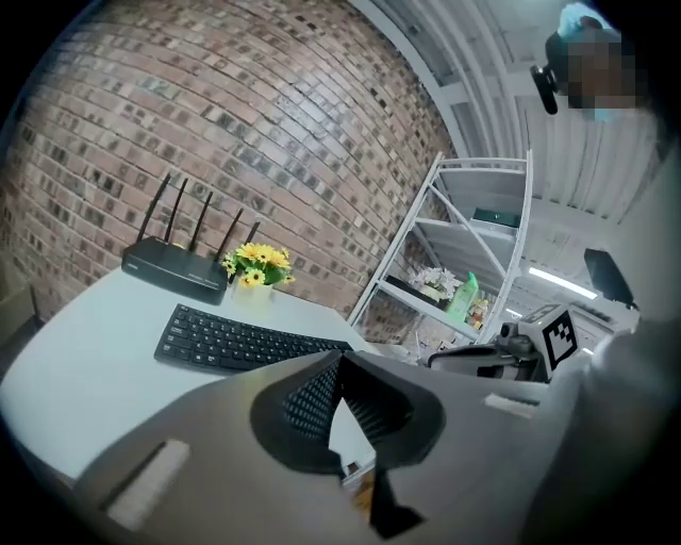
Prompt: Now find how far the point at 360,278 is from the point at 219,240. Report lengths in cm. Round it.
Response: About 68 cm.

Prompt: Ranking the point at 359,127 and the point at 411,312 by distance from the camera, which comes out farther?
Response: The point at 411,312.

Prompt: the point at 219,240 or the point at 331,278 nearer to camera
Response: The point at 219,240.

